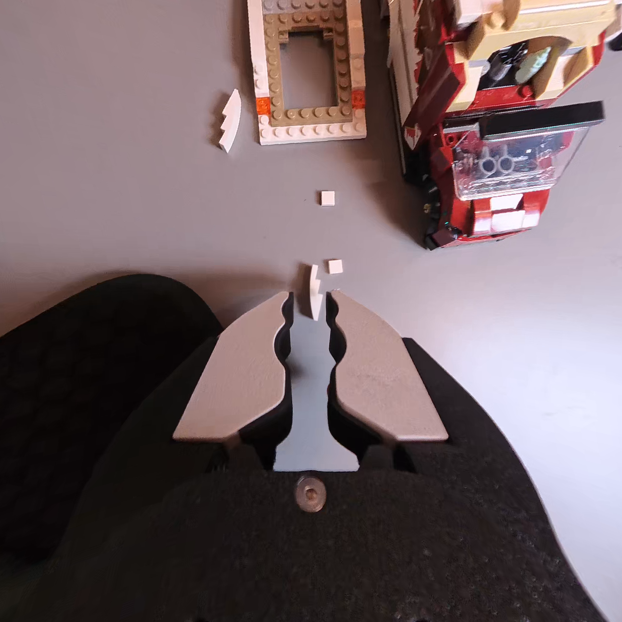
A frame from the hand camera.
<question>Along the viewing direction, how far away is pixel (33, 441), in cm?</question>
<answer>In this image, the depth of pixel (33, 441) is roughly 13.9 centimeters.</answer>
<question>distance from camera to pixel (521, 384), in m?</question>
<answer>Pixel (521, 384) appears at a camera distance of 0.165 meters.</answer>
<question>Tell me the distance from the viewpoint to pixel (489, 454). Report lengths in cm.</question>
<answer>The camera is separated from pixel (489, 454) by 6.0 centimeters.</answer>
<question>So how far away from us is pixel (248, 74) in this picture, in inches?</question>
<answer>The distance from the camera to pixel (248, 74) is 6.3 inches.</answer>
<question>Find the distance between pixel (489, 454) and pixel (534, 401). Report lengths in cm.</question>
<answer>The estimated distance from pixel (534, 401) to pixel (489, 454) is 14.8 centimeters.</answer>
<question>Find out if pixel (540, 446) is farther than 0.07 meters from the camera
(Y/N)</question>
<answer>Y.</answer>
